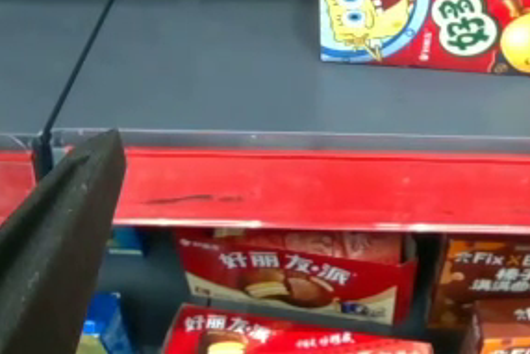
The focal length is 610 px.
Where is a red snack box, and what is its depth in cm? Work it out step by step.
Pixel: (330, 273)
Endpoints: (186, 269), (414, 280)
Size in pixels = sqrt((414 - 186)**2 + (280 - 269)**2) = 228 px
Actual size ~ 27.5 cm
Distance from the camera = focal length * actual size / size in pixels = 610 * 27.5 / 228 = 73.6 cm
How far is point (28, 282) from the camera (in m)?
0.083
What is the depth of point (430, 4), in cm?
31.7
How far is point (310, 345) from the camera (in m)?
0.642
